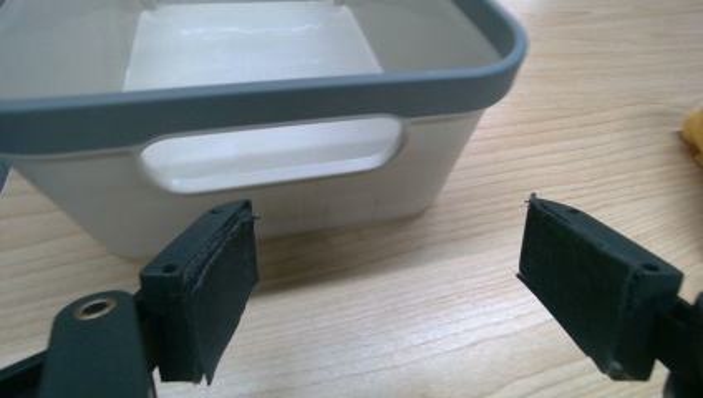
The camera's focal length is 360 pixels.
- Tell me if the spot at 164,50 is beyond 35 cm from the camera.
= No.
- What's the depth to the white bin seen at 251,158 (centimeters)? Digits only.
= 20.6
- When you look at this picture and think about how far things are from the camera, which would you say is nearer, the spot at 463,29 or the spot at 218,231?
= spot at 218,231
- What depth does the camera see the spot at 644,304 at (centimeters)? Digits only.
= 6.3
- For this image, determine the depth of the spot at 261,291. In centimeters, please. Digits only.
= 15.7
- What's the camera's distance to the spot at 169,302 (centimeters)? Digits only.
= 6.3
